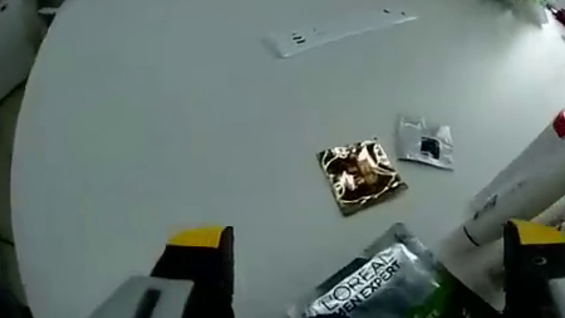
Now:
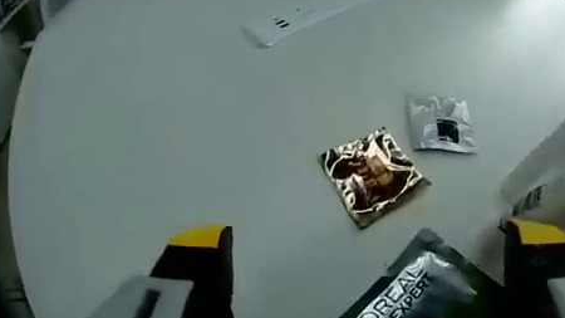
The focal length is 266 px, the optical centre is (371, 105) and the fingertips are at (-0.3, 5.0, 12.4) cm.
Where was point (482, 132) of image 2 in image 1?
[462, 154]
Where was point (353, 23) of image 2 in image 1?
[361, 47]
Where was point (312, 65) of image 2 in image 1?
[320, 79]
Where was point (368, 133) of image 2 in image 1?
[361, 141]
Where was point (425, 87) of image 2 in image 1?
[416, 109]
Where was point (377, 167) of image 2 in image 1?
[365, 169]
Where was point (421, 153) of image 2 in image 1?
[404, 163]
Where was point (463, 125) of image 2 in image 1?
[445, 144]
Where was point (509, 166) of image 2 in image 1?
[481, 185]
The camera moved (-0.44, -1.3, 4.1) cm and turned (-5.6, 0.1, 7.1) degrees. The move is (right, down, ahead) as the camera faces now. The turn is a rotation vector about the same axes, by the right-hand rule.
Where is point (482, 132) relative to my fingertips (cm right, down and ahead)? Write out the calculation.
In image 1: (462, 154)
Lens distortion: too large to triangulate
Estimated depth ≈ 23.7 cm
Right of the camera ≈ 10.6 cm
Down from the camera ≈ 2.6 cm
Offset = (right, down, depth) - fingertips = (10.6, 2.6, 23.7) - (-0.3, 5.0, 12.4) = (10.9, -2.4, 11.3) cm
If I closed now, would that point be between the fingertips? no
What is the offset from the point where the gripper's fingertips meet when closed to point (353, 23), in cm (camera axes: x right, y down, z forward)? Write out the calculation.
In image 1: (361, 47)
Lens distortion: small
Corrected for the turn = (361, 47) rotated by (5.6, -0.1, -7.1) degrees = (351, 21)
Disparity in x = 351 - 353 = -2 px, too small to triangulate
Estimated depth ≈ 31.8 cm
Right of the camera ≈ -2.3 cm
Down from the camera ≈ -10.2 cm
Offset = (right, down, depth) - fingertips = (-2.3, -10.2, 31.8) - (-0.3, 5.0, 12.4) = (-2.0, -15.2, 19.4) cm
If I closed now, would that point be between the fingertips? no
